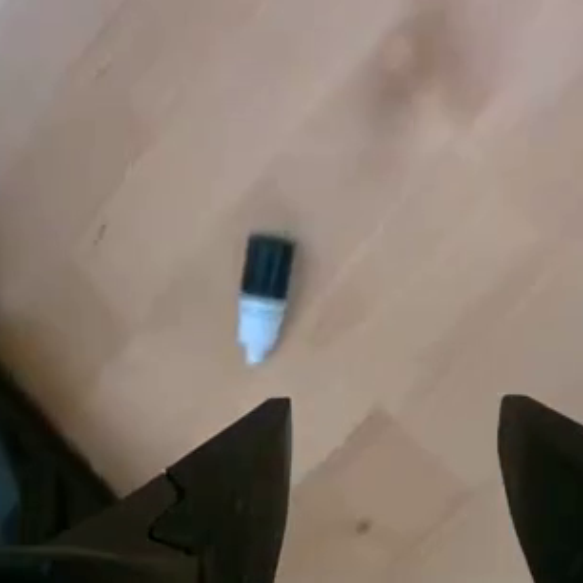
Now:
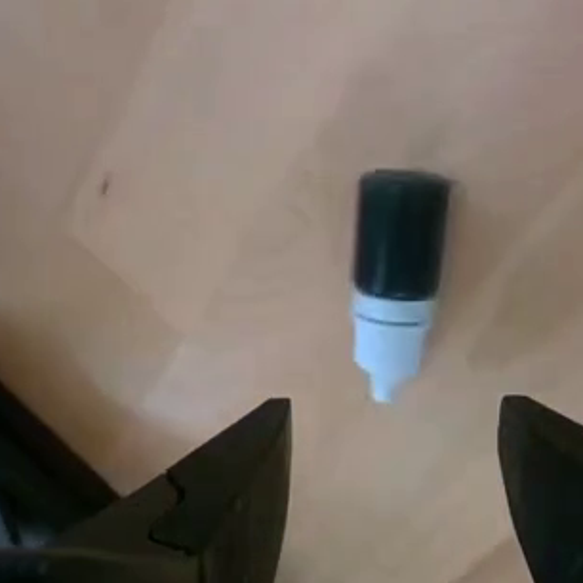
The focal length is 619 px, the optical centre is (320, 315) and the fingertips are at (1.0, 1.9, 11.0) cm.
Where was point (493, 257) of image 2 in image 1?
[318, 285]
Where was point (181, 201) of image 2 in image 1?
[147, 240]
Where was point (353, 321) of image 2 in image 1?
[239, 315]
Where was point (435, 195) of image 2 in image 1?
[289, 247]
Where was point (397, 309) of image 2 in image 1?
[262, 305]
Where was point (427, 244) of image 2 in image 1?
[284, 272]
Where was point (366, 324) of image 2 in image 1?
[247, 317]
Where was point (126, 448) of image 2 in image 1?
[85, 406]
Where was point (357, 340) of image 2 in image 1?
[240, 327]
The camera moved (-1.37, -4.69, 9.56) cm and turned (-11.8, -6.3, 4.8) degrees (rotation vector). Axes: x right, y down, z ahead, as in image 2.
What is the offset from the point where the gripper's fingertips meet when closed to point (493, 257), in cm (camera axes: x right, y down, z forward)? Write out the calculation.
Match in image 1: (318, 285)
Lens distortion: small
With the camera's turn undone = (318, 285) rotated by (11.8, 6.3, -4.8) degrees = (379, 151)
Parallax in x = 379 − 493 = -114 px
Pixels from centre = 379 − 320 = 59 px
Depth = (focal length × move right − pixels from centre × move ahead) / parallax = (619 × (-1.37) − 59 × 9.56) / (-114) = (-848.03 − 564.04) / (-114) = -1412.07 / (-114) = 12.4 cm
Right of the camera = (x − centre x) × depth / focal length = (493 − 320) × 12.4 / 619 = 3.5 cm
Down from the camera = (y − centre y) × depth / focal length = (257 − 315) × 12.4 / 619 = -1.2 cm
From the fingertips = (right, down, depth) − fingertips = (3.5, -1.2, 12.4) − (1.0, 1.9, 11.0) = (2.5, -3.1, 1.4) cm
Between the fingers? no
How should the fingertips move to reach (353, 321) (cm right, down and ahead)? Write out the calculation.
Match in image 1: (239, 315)
Lens distortion: small
With the camera's turn undone = (239, 315) rotated by (11.8, 6.3, -4.8) degrees = (302, 190)
Parallax in y = 190 − 321 = -131 px
Pixels from centre = 190 − 315 = -125 px
Depth = (focal length × move down − pixels from centre × move ahead) / parallax = (619 × (-4.69) − (-125) × 9.56) / (-131) = (-2903.11 − (-1195)) / (-131) = -1708.11 / (-131) = 13.0 cm
Right of the camera = (x − centre x) × depth / focal length = (353 − 320) × 13.0 / 619 = 0.7 cm
Down from the camera = (y − centre y) × depth / focal length = (321 − 315) × 13.0 / 619 = 0.1 cm
From the fingertips = (right, down, depth) − fingertips = (0.7, 0.1, 13.0) − (1.0, 1.9, 11.0) = (-0.3, -1.8, 2.0) cm
Between the fingers? no
